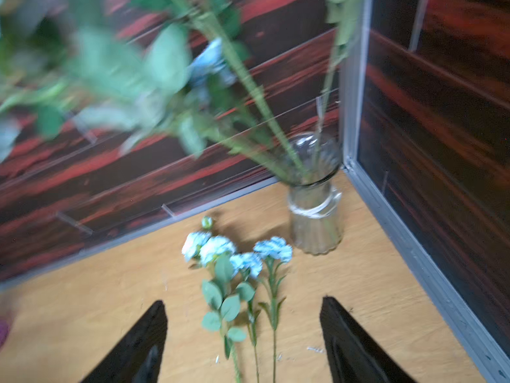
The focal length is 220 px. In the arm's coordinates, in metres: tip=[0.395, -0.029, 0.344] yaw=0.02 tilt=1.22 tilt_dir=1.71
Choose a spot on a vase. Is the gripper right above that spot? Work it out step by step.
Vase: pixel (314, 199)
Going straight down, the gripper lands at: (310, 375)
Error right in the picture ~ 0.058 m
Error up in the picture ~ 0.182 m
Picture right, in the arm's axes = (cos(yaw), sin(yaw)) = (cos(0.02), sin(0.02)) = (1.000, 0.020)
Picture up, in the arm's axes = (-sin(yaw), cos(yaw)) = (-0.020, 1.000)
Move = error right * picture right + error up * picture up = 0.058 * (1.000, 0.020) + 0.182 * (-0.020, 1.000) = (0.054, 0.183) m
Target = tip + move = (0.395, -0.029) + (0.054, 0.183) = (0.449, 0.154) m
Length of the move = sqrt(0.054**2 + 0.183**2) = 0.191 m
Lined up (within 0.02 m)? 0.191 >= 0.02, so no
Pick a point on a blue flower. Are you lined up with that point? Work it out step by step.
Blue flower: pixel (275, 248)
Going straight down, the gripper lands at: (310, 375)
Error right in the picture ~ -0.025 m
Error up in the picture ~ 0.173 m
Picture right, in the arm's axes = (cos(yaw), sin(yaw)) = (cos(0.02), sin(0.02)) = (1.000, 0.020)
Picture up, in the arm's axes = (-sin(yaw), cos(yaw)) = (-0.020, 1.000)
Move = error right * picture right + error up * picture up = -0.025 * (1.000, 0.020) + 0.173 * (-0.020, 1.000) = (-0.028, 0.172) m
Target = tip + move = (0.395, -0.029) + (-0.028, 0.172) = (0.367, 0.143) m
Length of the move = sqrt((-0.028)**2 + 0.172**2) = 0.174 m
Lined up (within 0.02 m)? 0.174 >= 0.02, so no
